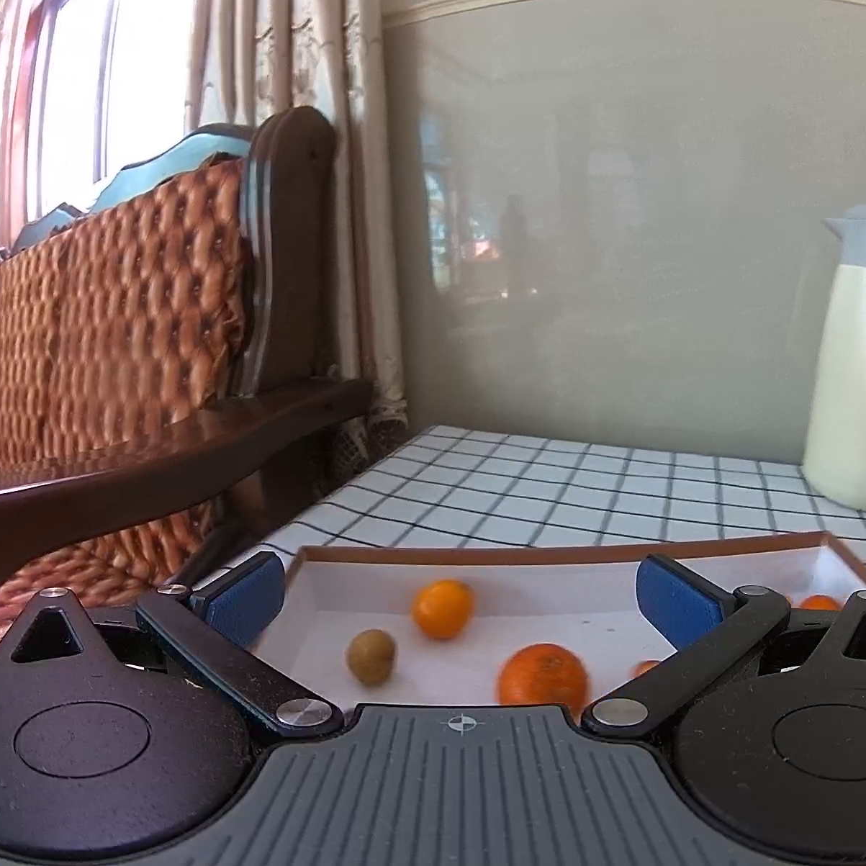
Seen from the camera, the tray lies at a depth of 29.6 centimeters.
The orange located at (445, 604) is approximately 3.3 centimeters in width.
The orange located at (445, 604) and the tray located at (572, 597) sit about 7.5 centimeters from each other.
